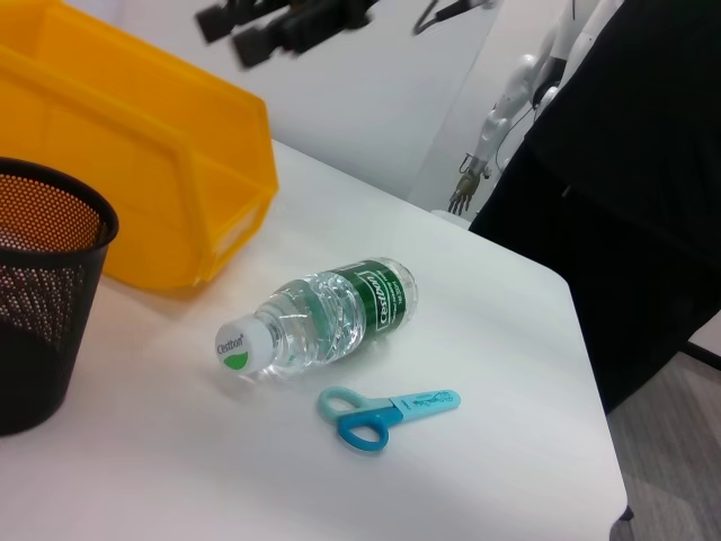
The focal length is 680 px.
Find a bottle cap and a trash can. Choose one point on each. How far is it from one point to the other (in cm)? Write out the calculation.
Bottle cap: at (243, 340), depth ≈ 39.0 cm
Trash can: at (59, 225), depth ≈ 34.3 cm
Gap across the image ≈ 10.4 cm
Depth gap = 39.0 - 34.3 = 4.7 cm
Straight-line distance = √(gap across the image² + depth gap²) = √(10.4² + 4.7²) = 11.4 cm
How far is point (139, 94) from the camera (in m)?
0.527
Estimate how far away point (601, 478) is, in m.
0.499
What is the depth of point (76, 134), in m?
0.410
